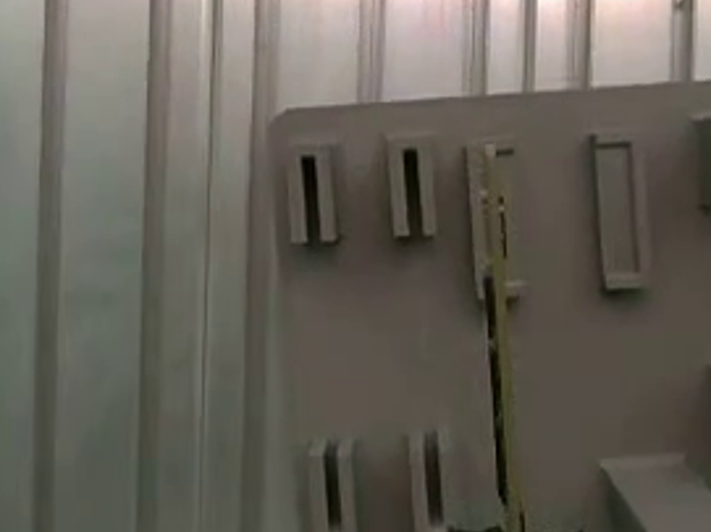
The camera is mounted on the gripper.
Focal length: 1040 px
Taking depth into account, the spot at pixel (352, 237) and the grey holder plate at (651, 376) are 12 centimetres apart.
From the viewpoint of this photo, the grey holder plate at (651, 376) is 39 centimetres away.
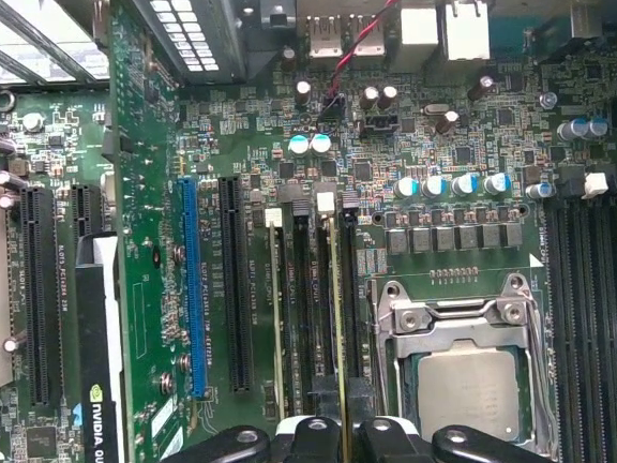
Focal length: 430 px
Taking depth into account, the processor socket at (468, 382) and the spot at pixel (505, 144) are 11 centimetres apart.
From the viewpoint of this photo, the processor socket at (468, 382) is 18 centimetres away.
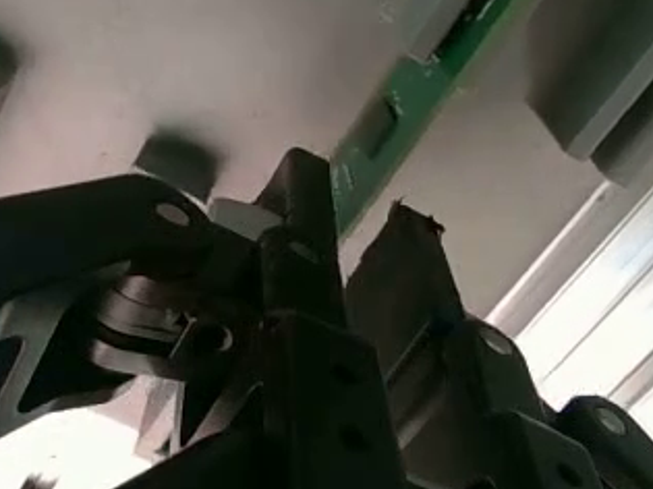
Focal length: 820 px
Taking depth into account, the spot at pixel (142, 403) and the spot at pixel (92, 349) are 12 centimetres apart.
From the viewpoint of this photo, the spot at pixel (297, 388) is 9 centimetres away.
